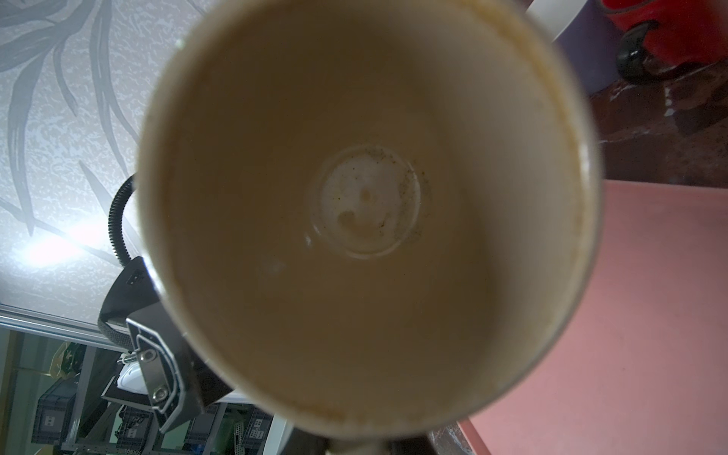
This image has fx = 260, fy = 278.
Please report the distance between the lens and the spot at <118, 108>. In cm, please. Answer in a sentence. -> The spot at <118, 108> appears at a camera distance of 55.5 cm.
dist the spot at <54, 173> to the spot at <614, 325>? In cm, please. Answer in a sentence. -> The distance from the spot at <54, 173> to the spot at <614, 325> is 95.2 cm.
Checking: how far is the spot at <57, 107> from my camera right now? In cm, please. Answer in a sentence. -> The range from the camera to the spot at <57, 107> is 53.4 cm.
